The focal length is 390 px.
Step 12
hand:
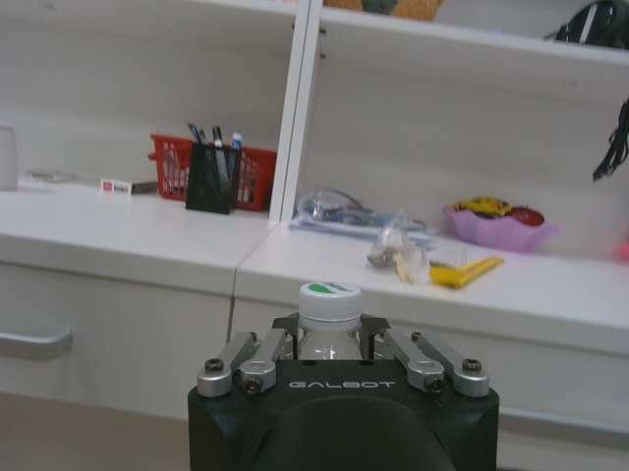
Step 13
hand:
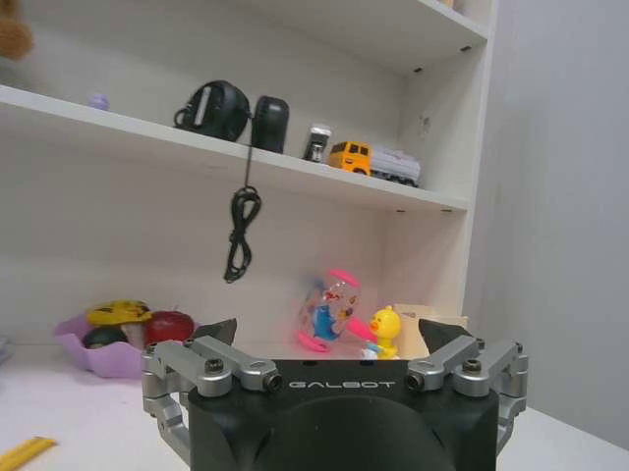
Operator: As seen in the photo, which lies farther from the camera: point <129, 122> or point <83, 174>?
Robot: point <83, 174>
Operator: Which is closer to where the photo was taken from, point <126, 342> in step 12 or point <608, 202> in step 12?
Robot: point <126, 342> in step 12
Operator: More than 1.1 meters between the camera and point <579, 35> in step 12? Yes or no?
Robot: No
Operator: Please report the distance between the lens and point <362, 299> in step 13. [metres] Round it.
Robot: 0.94
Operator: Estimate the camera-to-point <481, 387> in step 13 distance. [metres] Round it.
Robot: 0.12
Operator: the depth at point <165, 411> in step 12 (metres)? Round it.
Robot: 0.35
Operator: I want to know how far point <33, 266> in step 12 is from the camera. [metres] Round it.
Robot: 0.34
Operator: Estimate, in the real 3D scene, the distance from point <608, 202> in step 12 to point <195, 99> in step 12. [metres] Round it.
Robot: 0.93
